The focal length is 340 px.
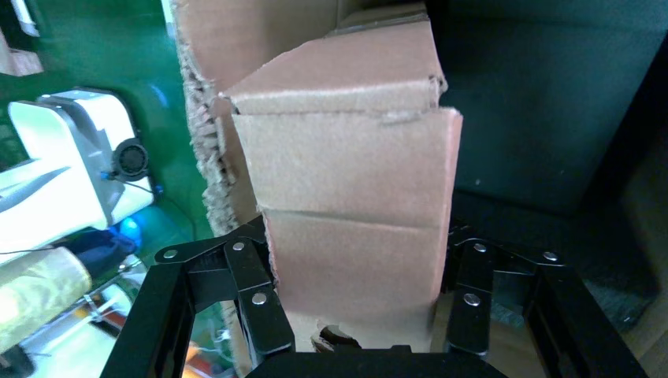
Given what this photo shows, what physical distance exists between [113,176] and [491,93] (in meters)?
1.80

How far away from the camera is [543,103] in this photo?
299mm

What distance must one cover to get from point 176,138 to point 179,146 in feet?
0.12

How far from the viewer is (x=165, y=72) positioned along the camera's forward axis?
1501 mm

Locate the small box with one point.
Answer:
(347,181)

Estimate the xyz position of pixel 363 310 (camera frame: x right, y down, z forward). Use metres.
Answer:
(0.010, 0.042, 0.122)

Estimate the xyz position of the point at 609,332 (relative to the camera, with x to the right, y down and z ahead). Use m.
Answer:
(0.070, 0.036, 0.087)

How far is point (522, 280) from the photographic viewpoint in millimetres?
117

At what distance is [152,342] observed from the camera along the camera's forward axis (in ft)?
0.27

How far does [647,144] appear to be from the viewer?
1.031 ft

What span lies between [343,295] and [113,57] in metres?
1.93

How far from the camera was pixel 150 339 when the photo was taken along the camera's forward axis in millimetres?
83

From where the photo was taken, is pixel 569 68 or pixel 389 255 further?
pixel 569 68

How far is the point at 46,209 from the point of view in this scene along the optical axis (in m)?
1.45

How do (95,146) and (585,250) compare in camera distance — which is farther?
(95,146)

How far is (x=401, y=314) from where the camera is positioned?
0.391ft

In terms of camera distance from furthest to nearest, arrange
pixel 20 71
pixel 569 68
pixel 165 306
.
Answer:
1. pixel 20 71
2. pixel 569 68
3. pixel 165 306

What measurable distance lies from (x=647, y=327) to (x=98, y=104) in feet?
6.45
